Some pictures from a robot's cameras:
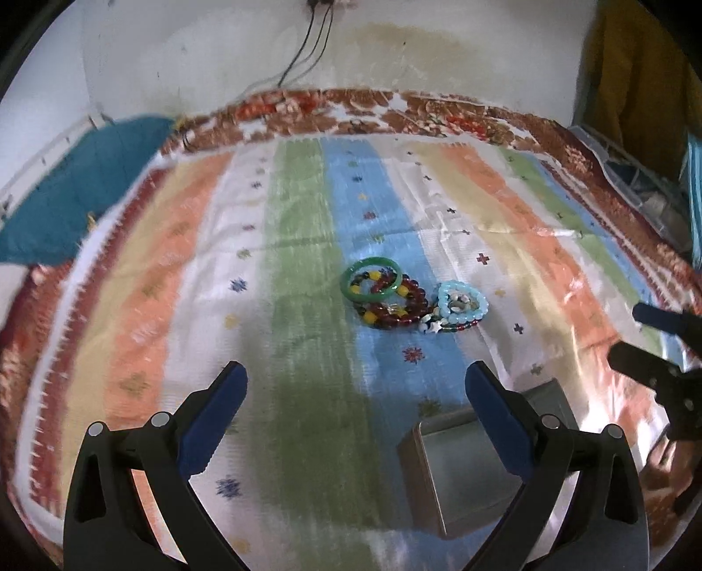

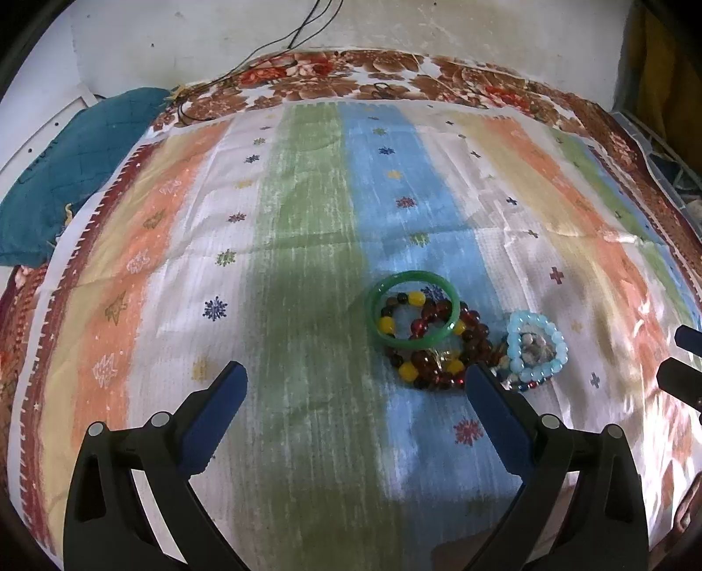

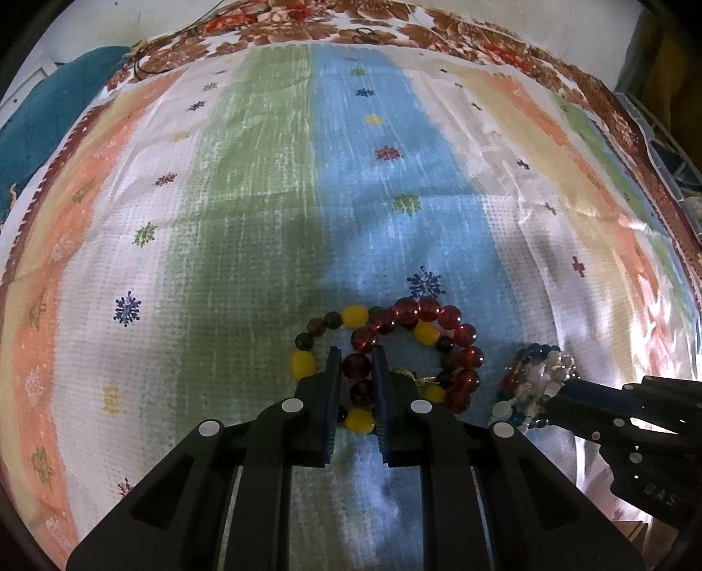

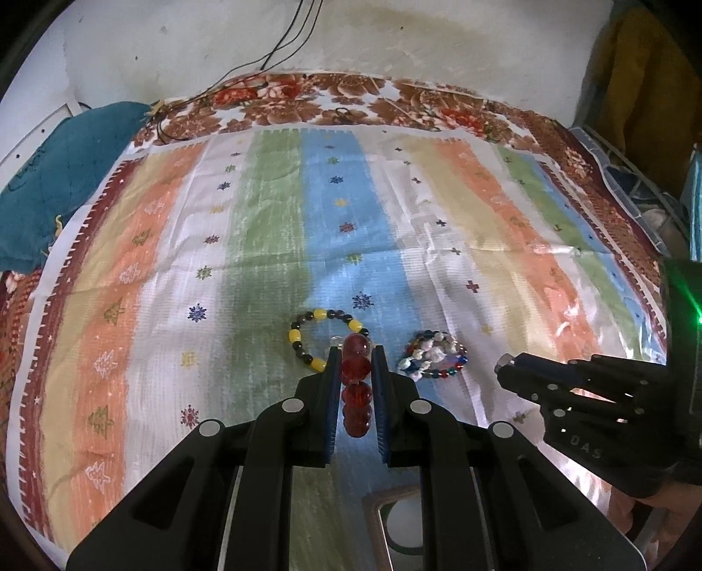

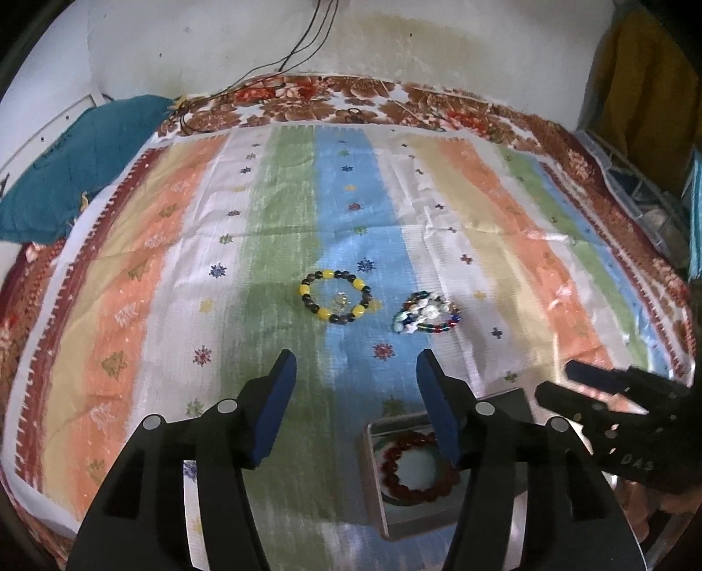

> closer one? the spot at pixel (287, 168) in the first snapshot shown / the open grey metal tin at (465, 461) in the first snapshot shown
The open grey metal tin at (465, 461) in the first snapshot shown
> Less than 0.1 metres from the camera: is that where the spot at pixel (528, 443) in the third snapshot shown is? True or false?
True
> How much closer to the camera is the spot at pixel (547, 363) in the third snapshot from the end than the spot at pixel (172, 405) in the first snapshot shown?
0.079 metres
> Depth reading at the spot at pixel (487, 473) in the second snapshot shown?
About 0.139 metres
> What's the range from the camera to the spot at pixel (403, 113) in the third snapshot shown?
About 0.225 metres
